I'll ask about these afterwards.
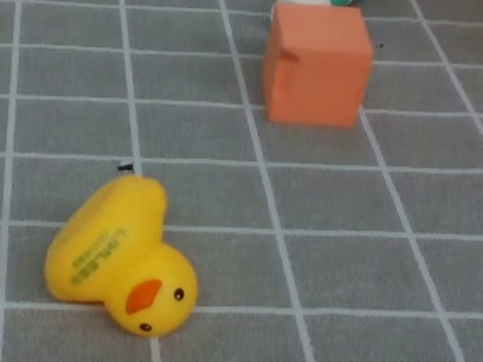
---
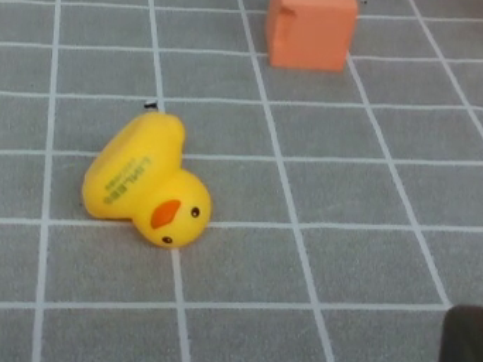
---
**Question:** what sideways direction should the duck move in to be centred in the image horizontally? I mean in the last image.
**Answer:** right

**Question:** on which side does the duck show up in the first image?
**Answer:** left

